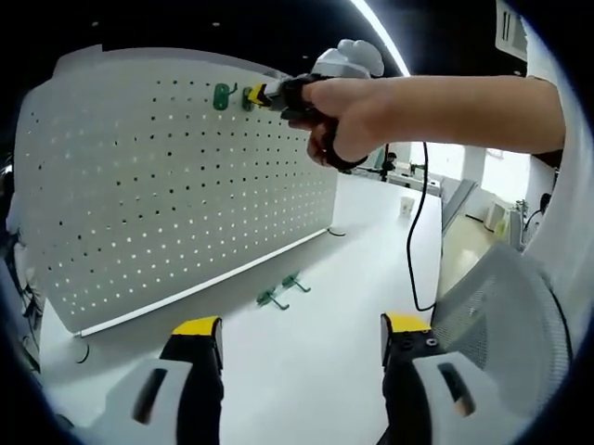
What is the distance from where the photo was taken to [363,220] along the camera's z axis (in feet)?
2.357

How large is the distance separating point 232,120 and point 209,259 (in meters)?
0.232

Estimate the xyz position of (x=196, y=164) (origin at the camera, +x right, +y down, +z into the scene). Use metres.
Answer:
(-0.149, -0.089, 0.243)

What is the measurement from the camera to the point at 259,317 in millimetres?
272

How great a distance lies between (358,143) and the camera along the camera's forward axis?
146 millimetres

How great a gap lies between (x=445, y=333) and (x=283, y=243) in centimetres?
39.0

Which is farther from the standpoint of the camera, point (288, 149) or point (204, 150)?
point (288, 149)

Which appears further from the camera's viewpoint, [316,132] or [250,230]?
[250,230]

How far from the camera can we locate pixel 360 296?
0.333 metres

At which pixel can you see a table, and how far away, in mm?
(306, 353), 219 mm

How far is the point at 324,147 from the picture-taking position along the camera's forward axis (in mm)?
213

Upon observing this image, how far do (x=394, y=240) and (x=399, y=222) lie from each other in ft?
0.694

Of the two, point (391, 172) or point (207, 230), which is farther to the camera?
point (391, 172)

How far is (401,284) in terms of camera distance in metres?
0.365

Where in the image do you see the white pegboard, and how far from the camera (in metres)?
(167,176), 0.215 metres

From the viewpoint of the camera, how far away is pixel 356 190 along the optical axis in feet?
4.129

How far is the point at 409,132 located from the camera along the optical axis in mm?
112

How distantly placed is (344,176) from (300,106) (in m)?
1.720

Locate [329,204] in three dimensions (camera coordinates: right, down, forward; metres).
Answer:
(0.087, -0.066, 0.570)
